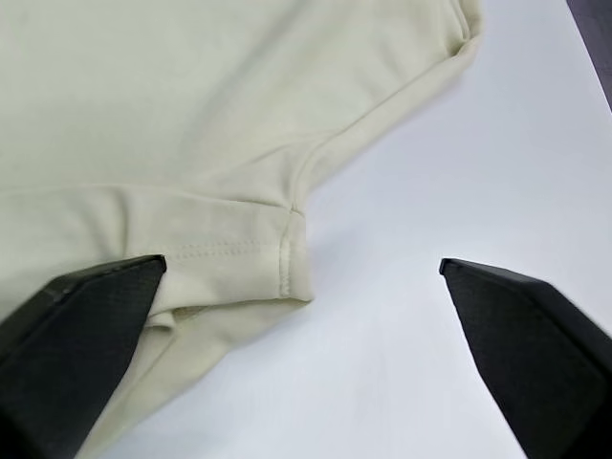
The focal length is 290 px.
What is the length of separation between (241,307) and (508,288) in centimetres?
8.3

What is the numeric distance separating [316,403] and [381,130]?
13.3 cm

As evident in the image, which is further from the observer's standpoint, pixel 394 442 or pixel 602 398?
pixel 394 442

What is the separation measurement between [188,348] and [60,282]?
4.7cm

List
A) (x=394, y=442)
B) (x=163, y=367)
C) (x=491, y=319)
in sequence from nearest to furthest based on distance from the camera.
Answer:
1. (x=491, y=319)
2. (x=163, y=367)
3. (x=394, y=442)

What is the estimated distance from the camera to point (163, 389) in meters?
0.096

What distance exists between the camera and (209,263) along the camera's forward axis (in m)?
0.103

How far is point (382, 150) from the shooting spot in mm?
152

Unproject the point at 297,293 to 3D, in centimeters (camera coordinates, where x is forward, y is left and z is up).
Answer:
(11.0, 0.3, -1.8)

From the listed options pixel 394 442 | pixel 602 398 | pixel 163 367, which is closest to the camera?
pixel 602 398

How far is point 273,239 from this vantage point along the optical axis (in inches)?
4.30

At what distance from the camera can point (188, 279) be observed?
0.328 feet

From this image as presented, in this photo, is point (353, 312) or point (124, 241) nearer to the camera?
point (124, 241)

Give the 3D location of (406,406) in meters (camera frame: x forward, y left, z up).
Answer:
(0.131, -0.046, -0.073)

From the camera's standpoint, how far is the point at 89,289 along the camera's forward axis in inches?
2.56

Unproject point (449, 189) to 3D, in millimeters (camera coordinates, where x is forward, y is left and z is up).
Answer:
(164, -82, 31)

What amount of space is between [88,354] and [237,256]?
51 millimetres

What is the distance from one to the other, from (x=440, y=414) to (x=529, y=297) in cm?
10.3

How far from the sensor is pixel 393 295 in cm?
13.8

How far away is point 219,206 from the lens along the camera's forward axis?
4.20 inches

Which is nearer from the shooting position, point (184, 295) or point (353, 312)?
point (184, 295)

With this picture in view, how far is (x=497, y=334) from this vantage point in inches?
2.79

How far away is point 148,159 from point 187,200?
3.0cm
